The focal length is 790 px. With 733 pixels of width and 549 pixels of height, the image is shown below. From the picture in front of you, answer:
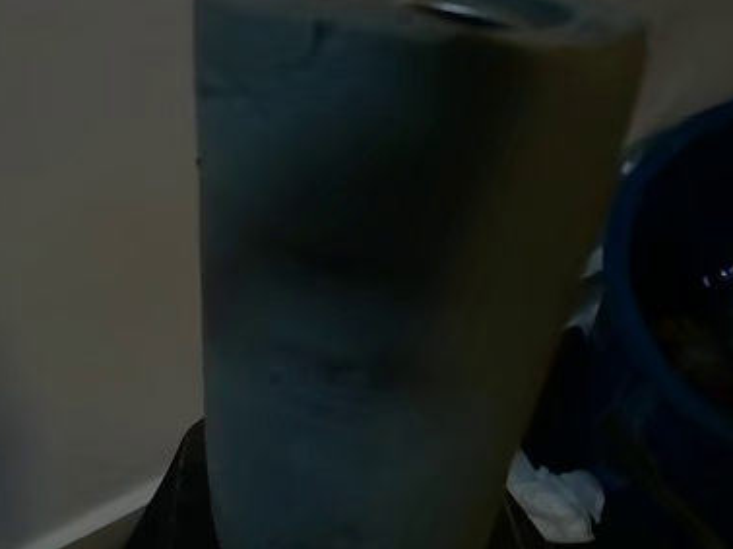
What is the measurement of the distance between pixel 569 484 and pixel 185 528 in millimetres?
649

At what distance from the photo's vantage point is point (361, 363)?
0.054 m

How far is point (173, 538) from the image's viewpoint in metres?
0.068

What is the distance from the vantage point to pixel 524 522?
76 mm

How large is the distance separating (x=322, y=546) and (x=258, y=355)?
0.050 feet

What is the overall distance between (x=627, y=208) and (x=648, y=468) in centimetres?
19.2

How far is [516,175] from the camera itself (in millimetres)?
55

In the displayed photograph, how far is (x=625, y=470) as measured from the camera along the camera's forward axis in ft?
2.011

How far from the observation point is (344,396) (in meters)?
0.055

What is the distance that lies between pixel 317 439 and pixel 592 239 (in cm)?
2.6

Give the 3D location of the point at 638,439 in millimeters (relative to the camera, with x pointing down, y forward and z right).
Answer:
(116, 571, 190)

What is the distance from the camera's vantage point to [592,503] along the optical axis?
26.27 inches

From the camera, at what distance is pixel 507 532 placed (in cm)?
7.4

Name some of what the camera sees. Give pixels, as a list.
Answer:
- grey foam-covered broom handle (396, 336)

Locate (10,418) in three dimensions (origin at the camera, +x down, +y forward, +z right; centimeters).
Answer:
(8.8, 46.1, -21.8)
